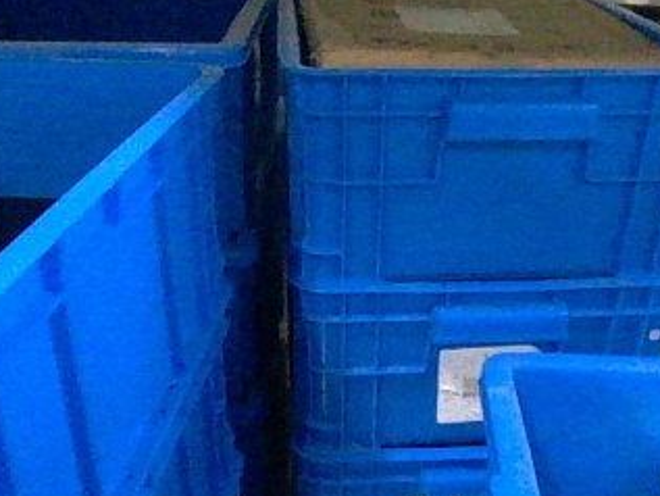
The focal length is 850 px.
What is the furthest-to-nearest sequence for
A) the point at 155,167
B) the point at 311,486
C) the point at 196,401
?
the point at 311,486 > the point at 196,401 > the point at 155,167

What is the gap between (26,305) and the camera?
287mm

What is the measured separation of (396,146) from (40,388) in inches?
13.17

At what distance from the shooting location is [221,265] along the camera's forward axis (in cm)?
59.5

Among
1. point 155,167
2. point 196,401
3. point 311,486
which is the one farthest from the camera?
point 311,486

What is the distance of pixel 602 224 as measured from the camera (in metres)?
0.614

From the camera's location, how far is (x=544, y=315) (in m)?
0.623

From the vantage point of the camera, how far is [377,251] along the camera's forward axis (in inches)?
23.79

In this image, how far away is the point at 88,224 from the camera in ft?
1.124

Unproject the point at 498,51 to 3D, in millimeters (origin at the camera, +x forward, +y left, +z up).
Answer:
(640, -125, 144)

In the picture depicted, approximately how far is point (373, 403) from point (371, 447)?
4.6 centimetres

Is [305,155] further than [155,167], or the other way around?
[305,155]

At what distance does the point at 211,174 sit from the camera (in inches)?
21.74

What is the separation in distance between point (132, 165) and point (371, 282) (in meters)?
0.261

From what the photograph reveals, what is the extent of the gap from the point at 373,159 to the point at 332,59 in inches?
2.77

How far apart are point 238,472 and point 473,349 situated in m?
0.204

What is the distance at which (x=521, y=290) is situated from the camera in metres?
0.618

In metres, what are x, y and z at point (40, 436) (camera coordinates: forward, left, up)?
(0.306, 0.105, -0.069)

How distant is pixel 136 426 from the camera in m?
0.424

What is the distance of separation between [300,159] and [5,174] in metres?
0.201

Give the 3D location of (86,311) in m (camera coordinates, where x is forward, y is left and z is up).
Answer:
(0.348, 0.099, -0.026)

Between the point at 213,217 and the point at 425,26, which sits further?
the point at 425,26

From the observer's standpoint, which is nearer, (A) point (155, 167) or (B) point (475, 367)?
(A) point (155, 167)
